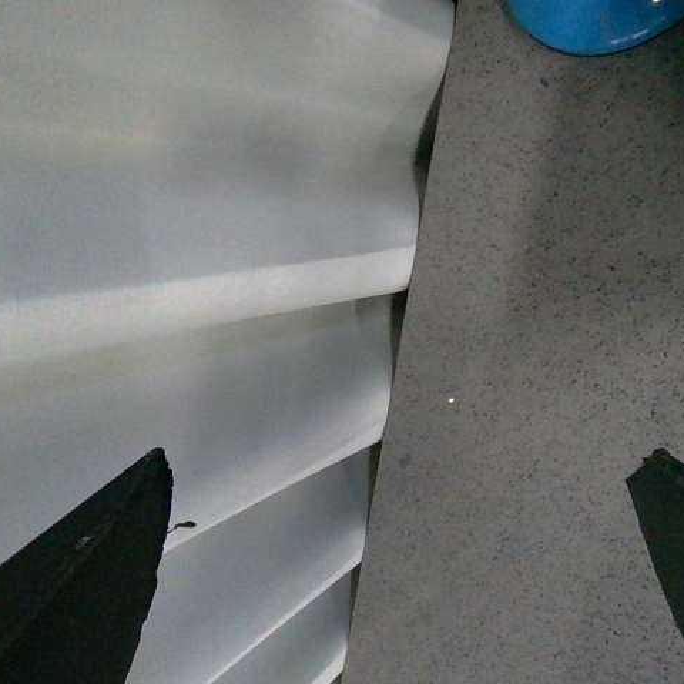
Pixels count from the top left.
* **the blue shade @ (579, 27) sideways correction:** Right 0.13 m.
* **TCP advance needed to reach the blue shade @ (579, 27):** 0.31 m.
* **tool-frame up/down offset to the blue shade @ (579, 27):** Up 0.07 m.
